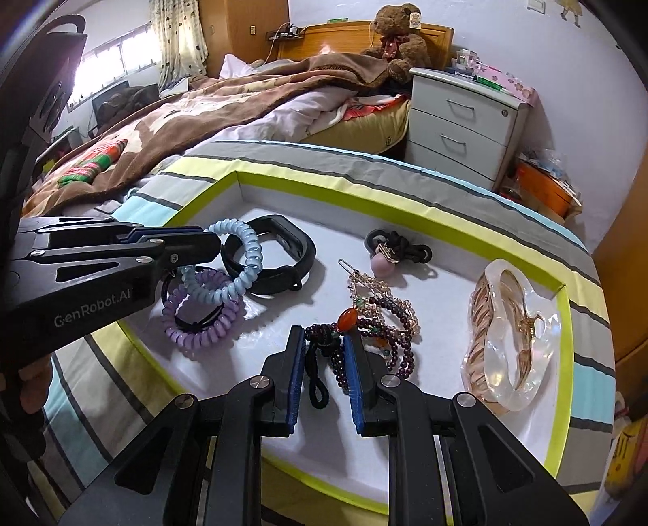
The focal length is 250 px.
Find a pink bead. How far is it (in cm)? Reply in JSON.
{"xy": [381, 267], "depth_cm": 14.8}
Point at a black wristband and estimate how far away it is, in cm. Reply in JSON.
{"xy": [271, 282], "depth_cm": 13.9}
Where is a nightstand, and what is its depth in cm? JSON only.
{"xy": [466, 126], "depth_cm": 62.0}
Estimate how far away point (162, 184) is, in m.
0.26
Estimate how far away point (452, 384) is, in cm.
11.1
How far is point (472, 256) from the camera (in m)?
0.14
